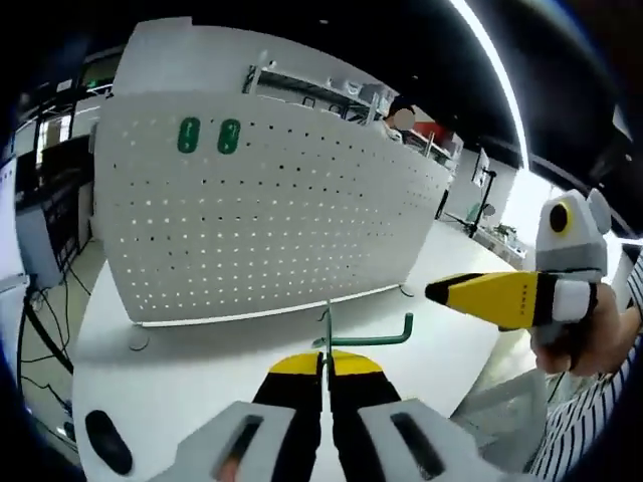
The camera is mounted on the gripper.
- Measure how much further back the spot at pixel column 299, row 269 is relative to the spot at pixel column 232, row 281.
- It's 2.3 inches farther away.
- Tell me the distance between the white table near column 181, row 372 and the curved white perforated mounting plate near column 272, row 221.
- Around 11.3 inches, point to point.
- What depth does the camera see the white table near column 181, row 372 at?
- 9.4 inches, roughly.
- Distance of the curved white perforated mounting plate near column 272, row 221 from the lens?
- Estimated at 12.2 inches.
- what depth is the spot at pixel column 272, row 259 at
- 13.7 inches, roughly.
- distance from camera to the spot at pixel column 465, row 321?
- The spot at pixel column 465, row 321 sits about 20.6 inches away.
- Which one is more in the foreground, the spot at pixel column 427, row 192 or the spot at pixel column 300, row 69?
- Closer: the spot at pixel column 427, row 192
